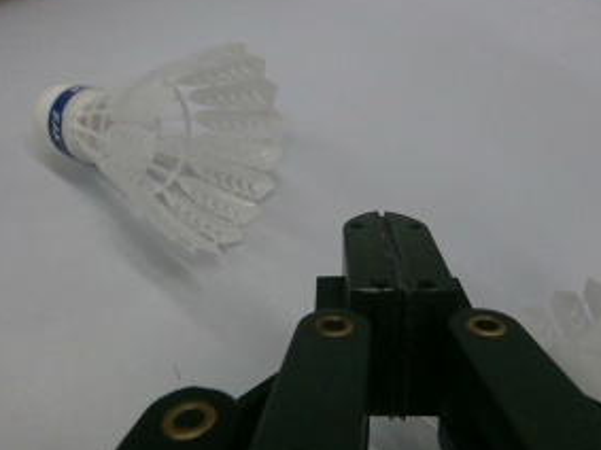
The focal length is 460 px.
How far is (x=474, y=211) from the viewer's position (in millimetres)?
178

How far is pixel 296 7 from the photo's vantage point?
9.80 inches

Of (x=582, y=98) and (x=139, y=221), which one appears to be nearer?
(x=139, y=221)

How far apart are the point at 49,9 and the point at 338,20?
0.14 metres

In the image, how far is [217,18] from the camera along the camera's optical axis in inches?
9.32

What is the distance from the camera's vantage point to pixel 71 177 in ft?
0.56

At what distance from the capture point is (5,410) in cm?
12.7

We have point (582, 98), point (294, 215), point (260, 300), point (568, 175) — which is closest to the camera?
point (260, 300)

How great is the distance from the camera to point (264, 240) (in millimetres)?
163

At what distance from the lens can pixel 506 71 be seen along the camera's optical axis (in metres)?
0.23

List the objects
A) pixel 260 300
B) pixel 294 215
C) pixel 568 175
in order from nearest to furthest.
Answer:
pixel 260 300 → pixel 294 215 → pixel 568 175

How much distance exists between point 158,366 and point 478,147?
15.5 centimetres

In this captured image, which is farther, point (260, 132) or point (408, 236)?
point (260, 132)

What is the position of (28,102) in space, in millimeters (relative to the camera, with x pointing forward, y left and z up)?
(191, 107, 48)

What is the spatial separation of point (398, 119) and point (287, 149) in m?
0.05

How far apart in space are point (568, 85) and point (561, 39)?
47 millimetres

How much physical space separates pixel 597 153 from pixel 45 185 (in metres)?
0.23

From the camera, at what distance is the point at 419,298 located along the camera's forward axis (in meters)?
0.07

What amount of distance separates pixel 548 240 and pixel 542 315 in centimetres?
3.5

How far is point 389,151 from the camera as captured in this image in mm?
193

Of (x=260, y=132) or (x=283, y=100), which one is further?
(x=283, y=100)

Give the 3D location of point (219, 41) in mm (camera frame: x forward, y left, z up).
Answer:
(225, 38, 88)

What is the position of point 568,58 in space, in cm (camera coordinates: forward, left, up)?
(24.7, -15.1, 9.4)
